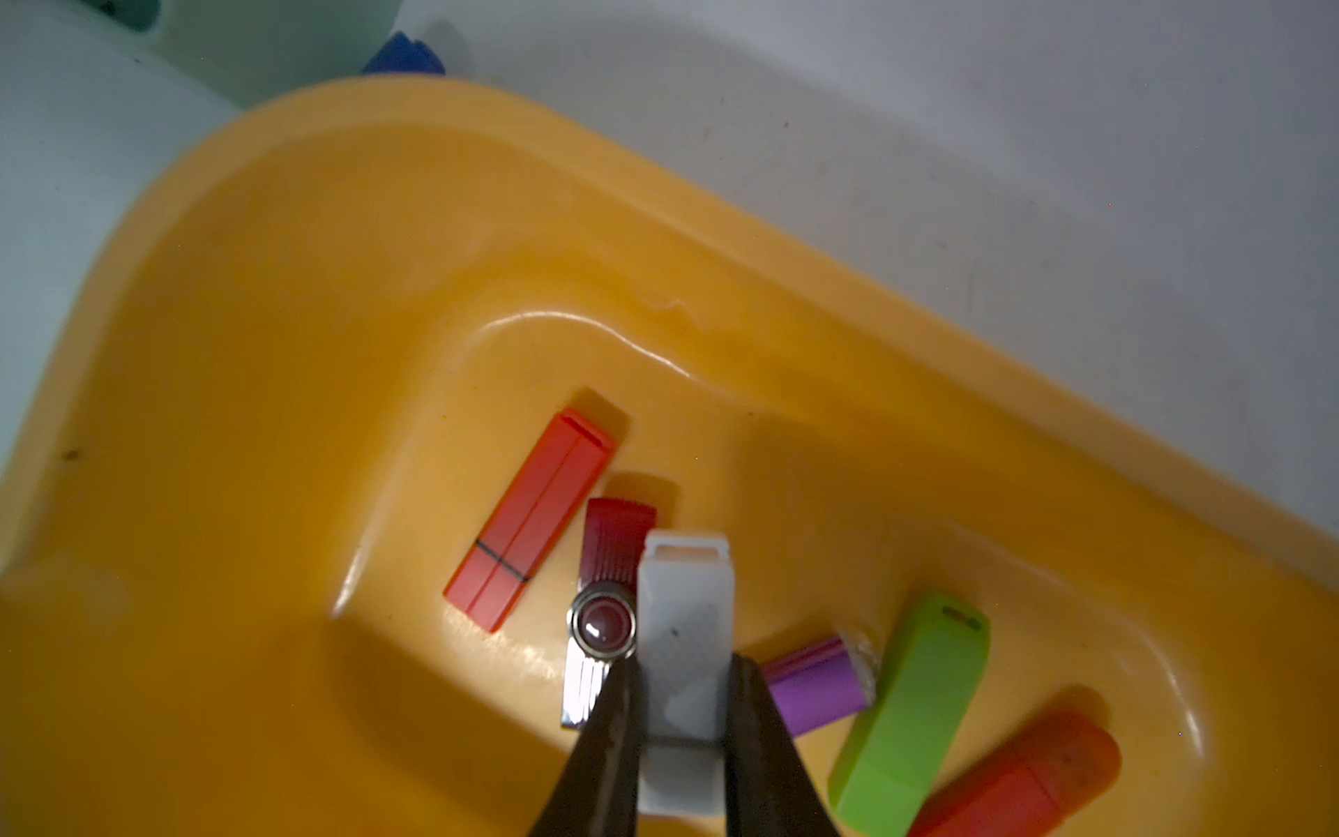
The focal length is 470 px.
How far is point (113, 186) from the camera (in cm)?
12.5
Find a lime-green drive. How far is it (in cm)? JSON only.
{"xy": [913, 704], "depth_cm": 11.3}
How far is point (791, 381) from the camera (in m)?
0.116
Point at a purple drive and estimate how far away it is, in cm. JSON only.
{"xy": [819, 689], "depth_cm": 11.7}
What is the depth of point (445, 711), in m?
0.128
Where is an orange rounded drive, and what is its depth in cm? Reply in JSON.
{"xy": [1029, 775], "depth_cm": 11.6}
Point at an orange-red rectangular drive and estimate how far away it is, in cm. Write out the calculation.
Pixel: (533, 519)
Edge pixels: (466, 614), (591, 424)
Apparent size = sqrt((591 - 466)^2 + (614 - 424)^2) = 227 px
Actual size: about 5.6 cm
Depth = focal length * actual size / apparent size = 470 * 5.6 / 227 = 11.6 cm
